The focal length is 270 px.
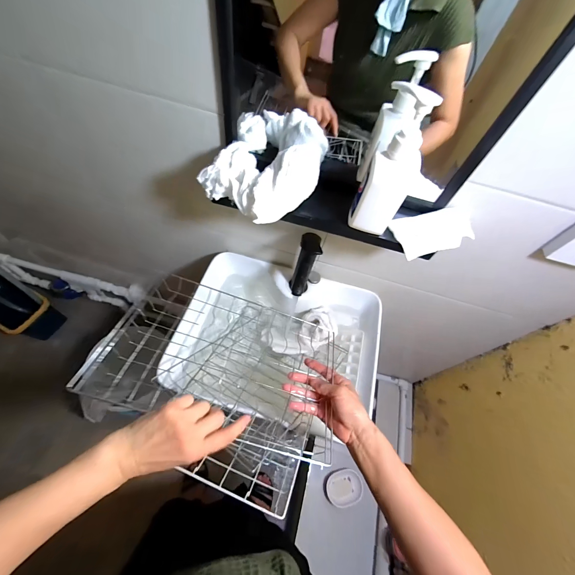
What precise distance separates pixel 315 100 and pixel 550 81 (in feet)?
1.67

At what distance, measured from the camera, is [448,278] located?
3.443ft

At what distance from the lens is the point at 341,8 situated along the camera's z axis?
77.2cm

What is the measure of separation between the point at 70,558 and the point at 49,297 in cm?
108.3

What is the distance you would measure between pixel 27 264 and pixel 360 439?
144.1cm

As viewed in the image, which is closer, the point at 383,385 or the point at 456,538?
the point at 456,538

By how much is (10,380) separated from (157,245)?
1.01 m

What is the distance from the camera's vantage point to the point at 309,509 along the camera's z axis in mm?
1020

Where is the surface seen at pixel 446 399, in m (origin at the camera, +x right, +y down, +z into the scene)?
(0.566, 0.397, 0.971)

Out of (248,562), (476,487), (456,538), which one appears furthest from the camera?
(476,487)

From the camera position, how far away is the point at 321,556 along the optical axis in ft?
3.13

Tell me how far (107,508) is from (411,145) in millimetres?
1718

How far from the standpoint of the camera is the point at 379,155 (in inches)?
14.27

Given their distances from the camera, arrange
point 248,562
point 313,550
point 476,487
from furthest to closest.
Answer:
point 313,550
point 476,487
point 248,562

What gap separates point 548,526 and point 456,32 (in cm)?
116.9

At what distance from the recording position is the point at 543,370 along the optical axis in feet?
2.12

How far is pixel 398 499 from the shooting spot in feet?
1.18

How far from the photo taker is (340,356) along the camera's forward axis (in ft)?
2.22

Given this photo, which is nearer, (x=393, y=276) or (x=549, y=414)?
(x=549, y=414)

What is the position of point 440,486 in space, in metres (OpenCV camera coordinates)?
(0.502, 0.653, 0.899)

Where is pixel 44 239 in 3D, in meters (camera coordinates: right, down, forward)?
(-1.282, -0.255, 1.440)

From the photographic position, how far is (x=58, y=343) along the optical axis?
4.303 feet
